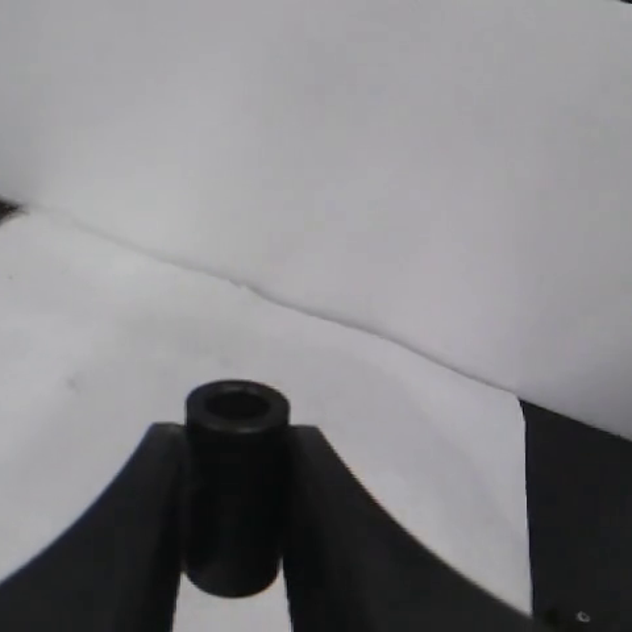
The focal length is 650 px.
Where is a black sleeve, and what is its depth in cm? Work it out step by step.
Position in the image: (236, 528)
Edge pixels: (238, 381), (238, 597)
Apparent size = 597 - 381 = 216 px
Real size: about 3.6 cm
Distance from the camera = focal length * real size / apparent size = 650 * 3.6 / 216 = 10.8 cm
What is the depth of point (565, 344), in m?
0.629
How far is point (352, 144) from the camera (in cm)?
58.3
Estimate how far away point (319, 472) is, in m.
0.096
